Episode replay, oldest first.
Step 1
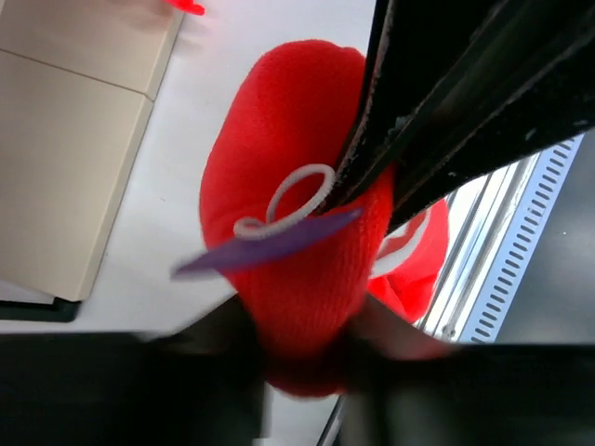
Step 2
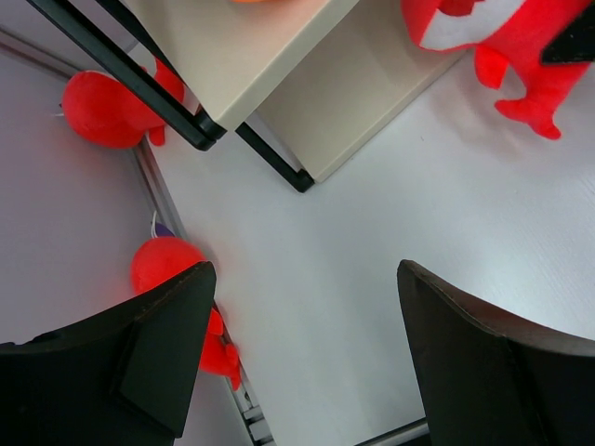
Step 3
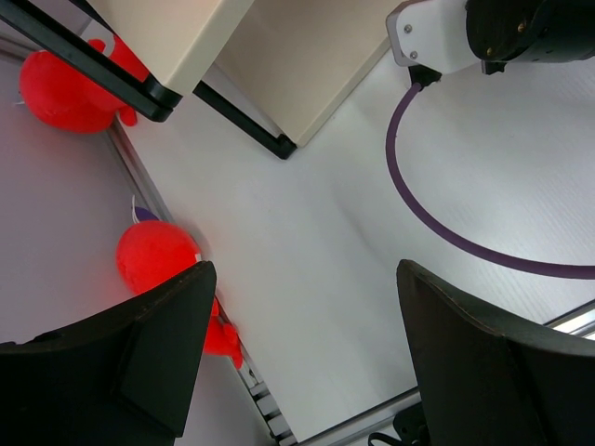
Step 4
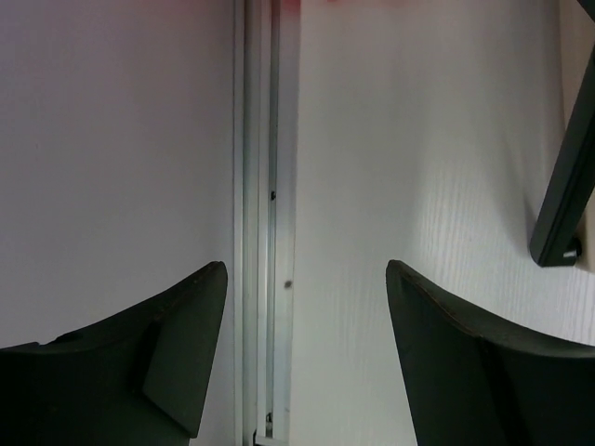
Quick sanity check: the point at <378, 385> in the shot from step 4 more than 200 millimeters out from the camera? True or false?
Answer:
True.
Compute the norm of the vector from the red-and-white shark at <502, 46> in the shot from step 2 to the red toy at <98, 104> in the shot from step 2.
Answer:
508 millimeters.
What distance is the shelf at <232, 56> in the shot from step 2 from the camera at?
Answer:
253 millimeters.
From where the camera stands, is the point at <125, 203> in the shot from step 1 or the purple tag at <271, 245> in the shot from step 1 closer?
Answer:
The purple tag at <271, 245> in the shot from step 1.
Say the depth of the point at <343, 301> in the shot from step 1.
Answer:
90 millimeters.
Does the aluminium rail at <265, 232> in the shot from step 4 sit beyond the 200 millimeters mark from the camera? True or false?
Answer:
True.
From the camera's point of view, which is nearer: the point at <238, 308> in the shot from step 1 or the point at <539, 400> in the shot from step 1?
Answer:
The point at <539, 400> in the shot from step 1.
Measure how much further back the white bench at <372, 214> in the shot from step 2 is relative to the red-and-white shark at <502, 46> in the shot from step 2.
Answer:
129 millimeters.
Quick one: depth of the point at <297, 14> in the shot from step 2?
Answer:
236 millimeters.
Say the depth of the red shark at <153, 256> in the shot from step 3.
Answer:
436 millimeters.
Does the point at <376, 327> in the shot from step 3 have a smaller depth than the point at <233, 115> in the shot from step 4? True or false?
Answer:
False.
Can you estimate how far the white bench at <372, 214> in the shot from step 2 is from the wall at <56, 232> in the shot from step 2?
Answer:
393 millimeters.
